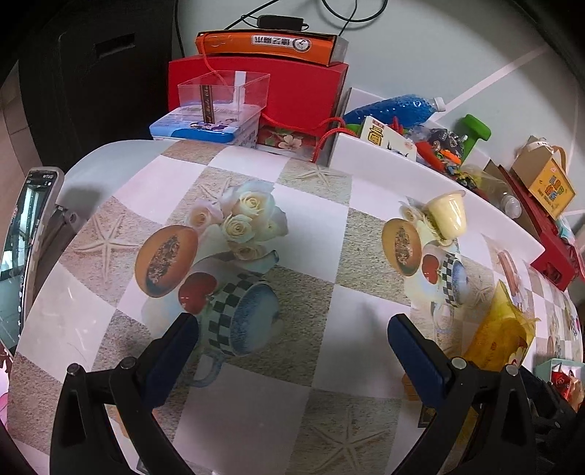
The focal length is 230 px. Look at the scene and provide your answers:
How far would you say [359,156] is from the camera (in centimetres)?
21.6

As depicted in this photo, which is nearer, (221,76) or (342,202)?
(342,202)

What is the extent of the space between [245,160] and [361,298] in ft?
0.485

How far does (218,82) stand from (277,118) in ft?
0.394

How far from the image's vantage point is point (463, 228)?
16.3 centimetres

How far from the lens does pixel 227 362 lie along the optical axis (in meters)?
0.109

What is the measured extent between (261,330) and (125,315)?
8.8 cm

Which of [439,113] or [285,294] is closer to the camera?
[285,294]

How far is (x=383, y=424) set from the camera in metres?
0.097

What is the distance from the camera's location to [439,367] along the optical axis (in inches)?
2.45

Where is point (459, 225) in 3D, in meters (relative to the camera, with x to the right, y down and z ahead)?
(0.152, -0.023, 0.162)

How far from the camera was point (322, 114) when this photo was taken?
0.288 metres

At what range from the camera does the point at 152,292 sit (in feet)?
0.395

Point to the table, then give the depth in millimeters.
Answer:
(322, 234), 161 millimeters

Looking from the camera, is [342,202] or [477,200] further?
[477,200]

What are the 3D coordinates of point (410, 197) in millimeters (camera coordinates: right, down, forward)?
(136, -61, 226)

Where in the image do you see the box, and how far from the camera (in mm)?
[292,91], 270 mm

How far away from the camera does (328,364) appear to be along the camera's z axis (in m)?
0.116

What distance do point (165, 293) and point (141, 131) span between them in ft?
1.050
